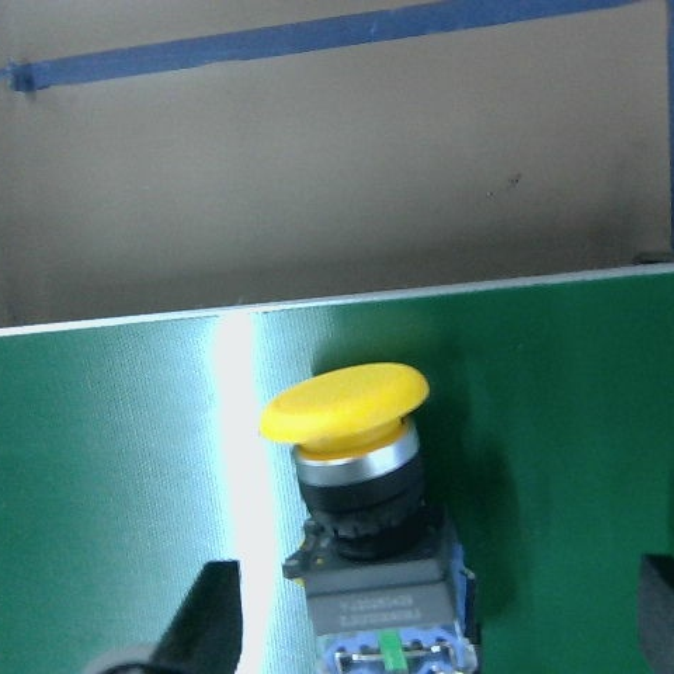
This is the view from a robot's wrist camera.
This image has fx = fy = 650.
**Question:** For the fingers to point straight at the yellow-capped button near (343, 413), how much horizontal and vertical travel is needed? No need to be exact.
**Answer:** Slide 22 millimetres to the left and 44 millimetres up.

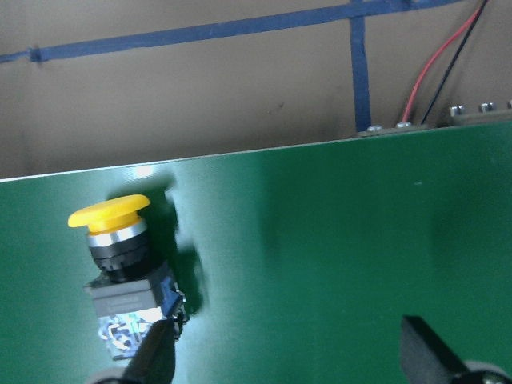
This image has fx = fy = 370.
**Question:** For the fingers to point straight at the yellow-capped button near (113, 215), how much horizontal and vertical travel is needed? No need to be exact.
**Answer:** Slide 83 millimetres to the left and 45 millimetres up.

